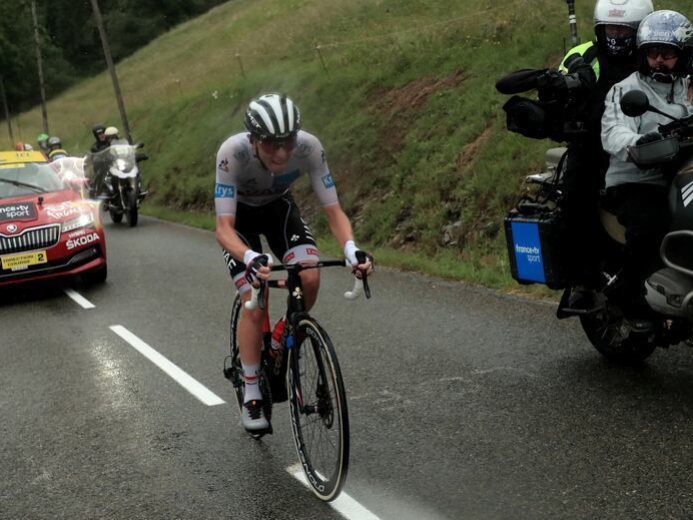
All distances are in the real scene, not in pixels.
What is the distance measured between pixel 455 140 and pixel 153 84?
41.8 meters

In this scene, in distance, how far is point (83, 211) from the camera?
11.7 metres

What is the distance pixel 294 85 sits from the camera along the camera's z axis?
23783 millimetres

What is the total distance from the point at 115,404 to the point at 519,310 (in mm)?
3674

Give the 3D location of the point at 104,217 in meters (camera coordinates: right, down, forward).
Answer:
(-6.04, -1.05, 22.85)

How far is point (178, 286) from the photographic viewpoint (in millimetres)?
11359

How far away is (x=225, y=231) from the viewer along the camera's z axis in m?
4.92

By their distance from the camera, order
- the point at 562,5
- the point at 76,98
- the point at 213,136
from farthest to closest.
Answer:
the point at 76,98 > the point at 213,136 > the point at 562,5

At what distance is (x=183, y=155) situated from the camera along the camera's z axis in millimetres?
26929

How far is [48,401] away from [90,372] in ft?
2.58

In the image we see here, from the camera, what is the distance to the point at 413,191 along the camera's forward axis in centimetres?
1433

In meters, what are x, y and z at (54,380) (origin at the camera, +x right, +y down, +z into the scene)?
(-2.34, 0.96, 7.31)

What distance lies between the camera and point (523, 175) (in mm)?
12162

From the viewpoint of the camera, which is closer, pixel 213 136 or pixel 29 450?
pixel 29 450

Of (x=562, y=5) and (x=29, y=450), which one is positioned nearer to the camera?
(x=29, y=450)

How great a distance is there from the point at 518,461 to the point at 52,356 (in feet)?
16.0

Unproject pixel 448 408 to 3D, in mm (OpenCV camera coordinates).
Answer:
(638, 930, 5766)

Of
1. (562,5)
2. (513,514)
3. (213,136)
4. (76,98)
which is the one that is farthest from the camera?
(76,98)

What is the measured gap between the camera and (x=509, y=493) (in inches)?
173

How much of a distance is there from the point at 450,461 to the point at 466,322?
10.5ft

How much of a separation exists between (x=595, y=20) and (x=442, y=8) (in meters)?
19.1

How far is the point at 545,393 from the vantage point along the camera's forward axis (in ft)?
19.2
